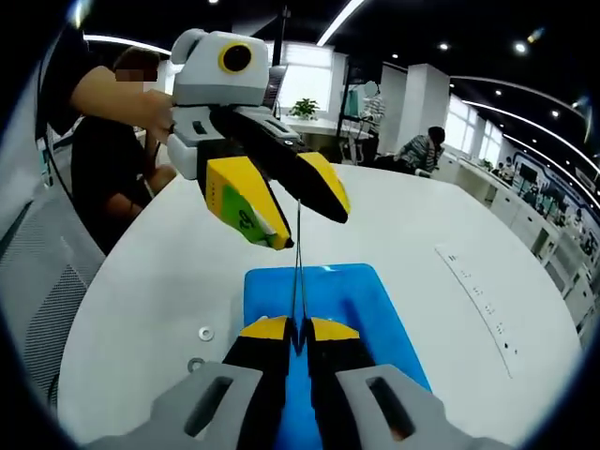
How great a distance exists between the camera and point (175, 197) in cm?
36.9

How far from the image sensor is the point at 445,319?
0.186 metres

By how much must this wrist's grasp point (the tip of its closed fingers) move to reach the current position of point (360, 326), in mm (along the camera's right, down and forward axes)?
(57, 39, 54)

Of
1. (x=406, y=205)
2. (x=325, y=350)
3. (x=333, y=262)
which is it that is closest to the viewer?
(x=325, y=350)

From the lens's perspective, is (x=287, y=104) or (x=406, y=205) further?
(x=287, y=104)

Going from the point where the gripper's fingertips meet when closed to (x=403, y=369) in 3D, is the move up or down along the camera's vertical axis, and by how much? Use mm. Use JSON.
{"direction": "down", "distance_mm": 50}

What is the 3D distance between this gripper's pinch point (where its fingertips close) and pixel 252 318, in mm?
44

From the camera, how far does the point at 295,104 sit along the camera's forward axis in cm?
269.0

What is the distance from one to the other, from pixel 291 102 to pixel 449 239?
4265mm

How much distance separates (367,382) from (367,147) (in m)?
2.429

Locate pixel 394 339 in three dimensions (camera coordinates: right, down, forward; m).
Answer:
(0.077, 0.092, 0.133)

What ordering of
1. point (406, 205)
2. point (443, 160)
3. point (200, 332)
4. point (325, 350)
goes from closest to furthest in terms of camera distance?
point (325, 350) → point (200, 332) → point (406, 205) → point (443, 160)

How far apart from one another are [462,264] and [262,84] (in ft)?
1.349

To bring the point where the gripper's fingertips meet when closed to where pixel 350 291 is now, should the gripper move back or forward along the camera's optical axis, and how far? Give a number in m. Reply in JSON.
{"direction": "forward", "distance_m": 0.074}

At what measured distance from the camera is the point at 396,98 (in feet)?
11.380

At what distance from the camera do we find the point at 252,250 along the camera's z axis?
26.6 centimetres

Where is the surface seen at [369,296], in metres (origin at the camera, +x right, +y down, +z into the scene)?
(0.066, 0.066, 0.177)

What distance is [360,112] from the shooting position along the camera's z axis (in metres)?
1.489

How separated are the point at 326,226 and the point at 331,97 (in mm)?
4333

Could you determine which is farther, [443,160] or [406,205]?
[443,160]

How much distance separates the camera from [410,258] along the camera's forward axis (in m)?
0.284

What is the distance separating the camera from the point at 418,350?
0.156 m

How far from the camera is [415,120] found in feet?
10.116

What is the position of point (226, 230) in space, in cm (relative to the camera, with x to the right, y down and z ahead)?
(-11.8, 0.2, 29.7)

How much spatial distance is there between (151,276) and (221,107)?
0.218 metres

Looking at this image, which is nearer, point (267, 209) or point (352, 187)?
point (267, 209)

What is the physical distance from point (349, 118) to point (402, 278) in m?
1.726
